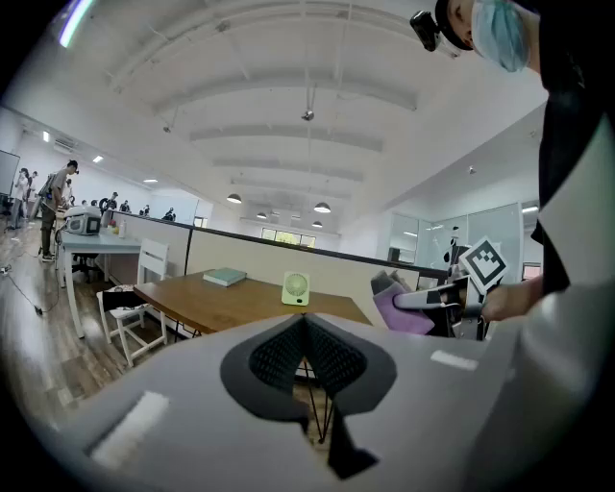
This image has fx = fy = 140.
1. please estimate depth for the spot at pixel column 406, row 227
In meters, please. Answer in a sentence.
The spot at pixel column 406, row 227 sits about 3.77 metres away.
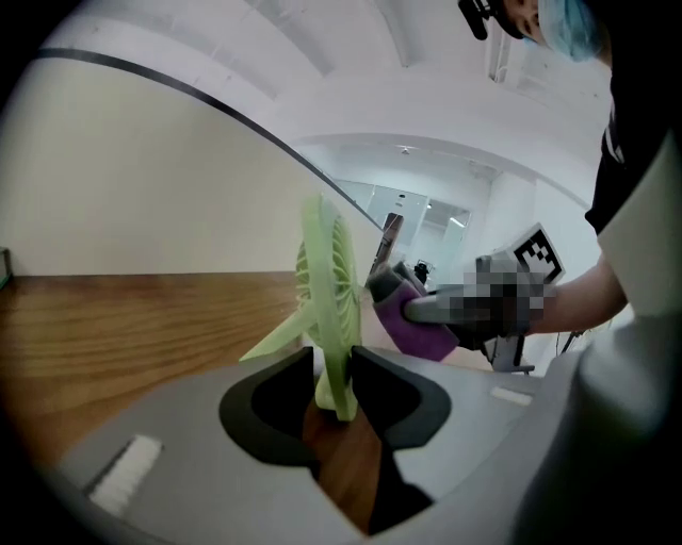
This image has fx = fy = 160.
2. please estimate depth for the spot at pixel column 470, row 309
In meters, please. Answer in a sentence.
The spot at pixel column 470, row 309 sits about 0.13 metres away.
